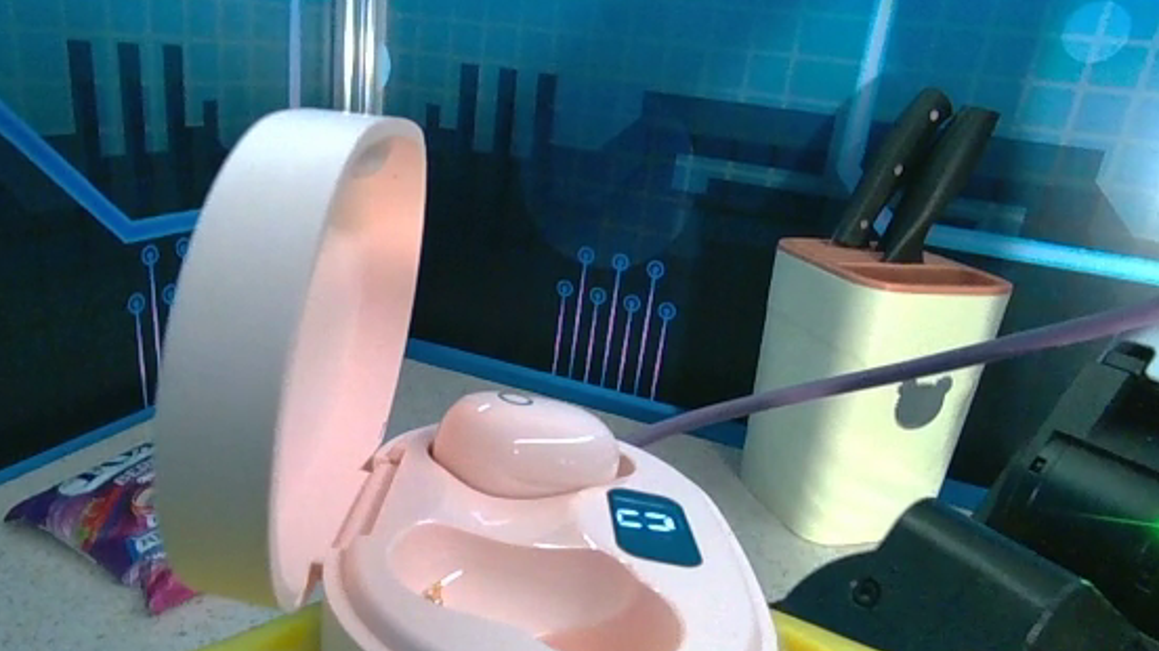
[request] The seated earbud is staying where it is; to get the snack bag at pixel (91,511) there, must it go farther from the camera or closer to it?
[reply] Closer.
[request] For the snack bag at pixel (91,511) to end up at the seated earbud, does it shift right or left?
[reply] Right.
